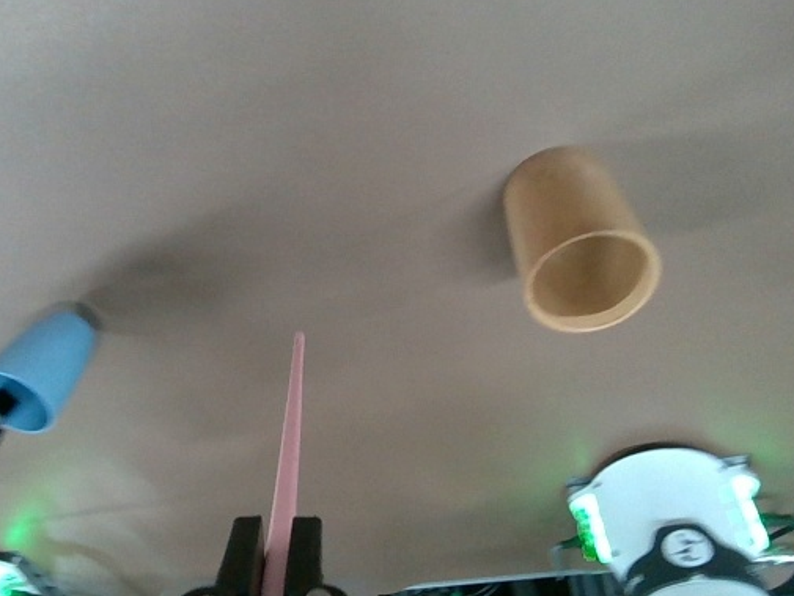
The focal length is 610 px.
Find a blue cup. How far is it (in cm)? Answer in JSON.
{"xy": [40, 368], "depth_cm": 52.6}
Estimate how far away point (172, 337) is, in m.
0.643
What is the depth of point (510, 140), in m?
0.467
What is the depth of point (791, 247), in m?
0.493
